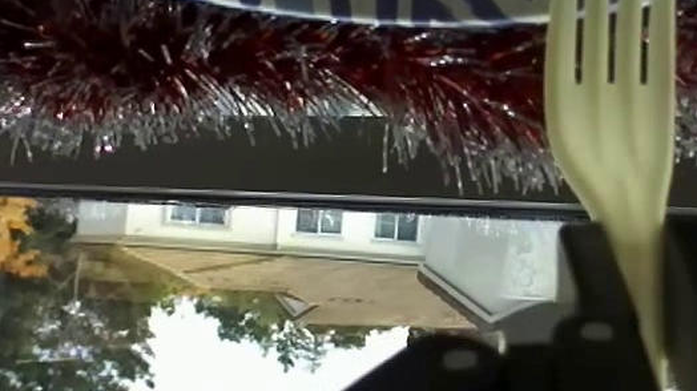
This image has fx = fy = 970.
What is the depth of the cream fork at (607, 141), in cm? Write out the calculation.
True size ≈ 2.2 cm
Edge pixels: (549, 141), (674, 142)
Apparent size = sqrt((674 - 549)^2 + (142 - 141)^2) = 125 px
Depth = focal length * true size / apparent size = 970 * 2.2 / 125 = 17.1 cm
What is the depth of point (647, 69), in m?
0.177
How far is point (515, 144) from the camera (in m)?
0.303
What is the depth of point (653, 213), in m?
0.167
